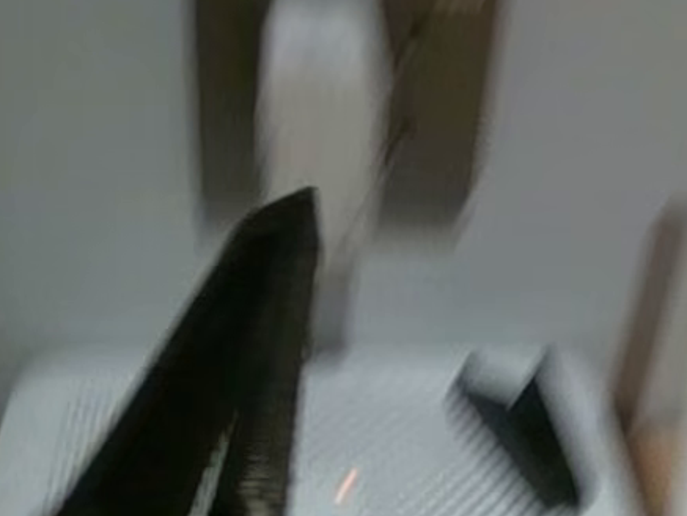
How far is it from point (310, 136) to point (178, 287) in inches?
3.60

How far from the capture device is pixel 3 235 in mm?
326

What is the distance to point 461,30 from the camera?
29.4 cm

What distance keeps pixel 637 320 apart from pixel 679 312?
0.64 inches

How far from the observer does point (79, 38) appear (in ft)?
0.947

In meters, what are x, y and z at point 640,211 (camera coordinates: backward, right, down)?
(-0.338, 0.101, -0.015)

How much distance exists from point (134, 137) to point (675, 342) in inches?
8.24

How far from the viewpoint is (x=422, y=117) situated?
12.25 inches

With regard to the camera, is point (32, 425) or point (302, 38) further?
point (32, 425)

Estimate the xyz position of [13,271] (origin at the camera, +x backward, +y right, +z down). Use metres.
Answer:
(-0.335, -0.101, 0.005)

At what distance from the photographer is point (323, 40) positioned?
10.80 inches

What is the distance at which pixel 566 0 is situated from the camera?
290 millimetres

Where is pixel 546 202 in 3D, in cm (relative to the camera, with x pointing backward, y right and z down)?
(-33.3, 6.7, -1.8)

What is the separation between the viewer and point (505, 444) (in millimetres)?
351

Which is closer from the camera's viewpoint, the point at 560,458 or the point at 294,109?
the point at 294,109

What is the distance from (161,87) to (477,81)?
0.091 meters

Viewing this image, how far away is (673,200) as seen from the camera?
33.6 centimetres

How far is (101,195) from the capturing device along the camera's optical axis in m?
0.320

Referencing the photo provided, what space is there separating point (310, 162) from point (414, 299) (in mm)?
93

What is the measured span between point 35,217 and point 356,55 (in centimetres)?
11.5
